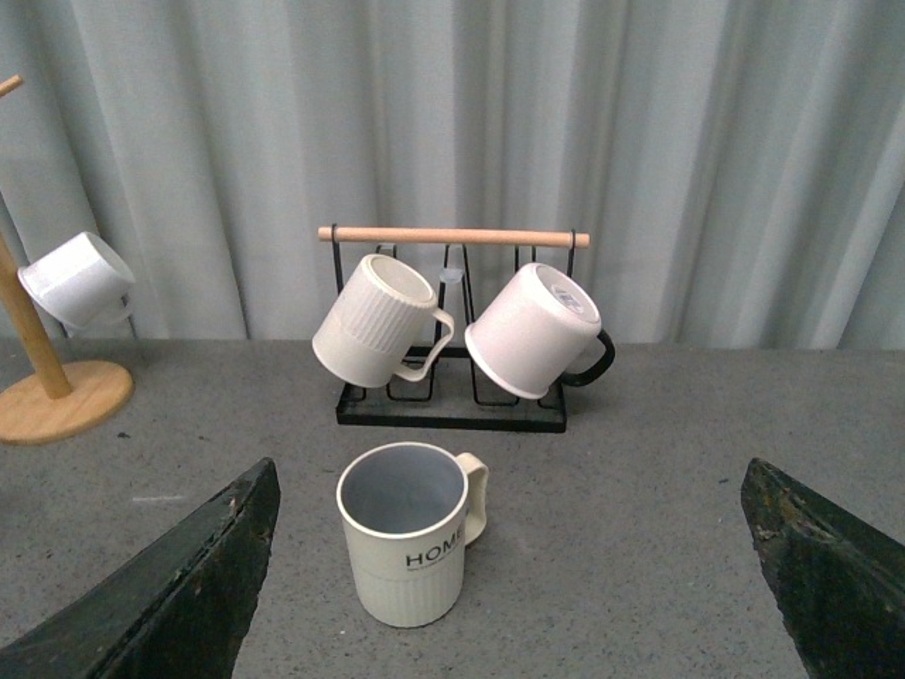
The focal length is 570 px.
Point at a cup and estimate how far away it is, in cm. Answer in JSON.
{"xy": [410, 498], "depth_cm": 41.6}
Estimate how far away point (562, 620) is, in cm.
38.0
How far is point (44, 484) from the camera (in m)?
0.488
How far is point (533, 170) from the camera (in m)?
0.620
